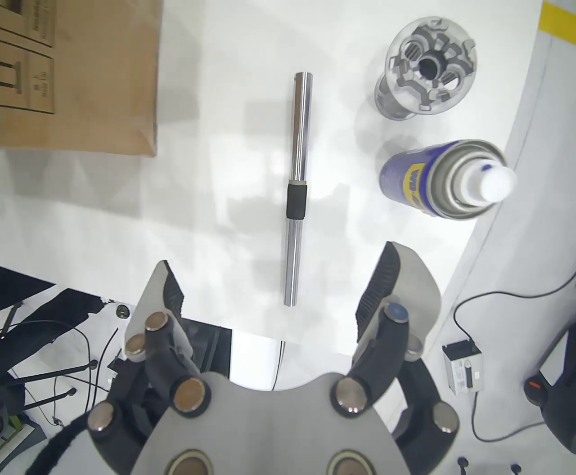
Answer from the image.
Distance, the surface at (x=158, y=101) to the blue spray can at (x=443, y=179)? Approximately 10.4 inches.
Distance, the surface at (x=244, y=449) to the shiny metal rod at (x=297, y=179)? Approximately 7.6 inches.
Distance, the surface at (x=452, y=60) to the surface at (x=354, y=75)? Approximately 3.3 inches.
Distance, the surface at (x=437, y=252) to the surface at (x=146, y=195)? Approximately 13.0 inches.
In this picture, how far from the camera is the shiny metal rod at (x=297, y=179)? Roughly 8.3 inches from the viewpoint.
Which is the more faraway one, the blue spray can at (x=443, y=179) or the surface at (x=437, y=252)? That would be the surface at (x=437, y=252).
Report the depth value at the surface at (x=158, y=101). Roughly 8.5 inches.
Report the depth value at the surface at (x=114, y=185). About 10.0 inches.
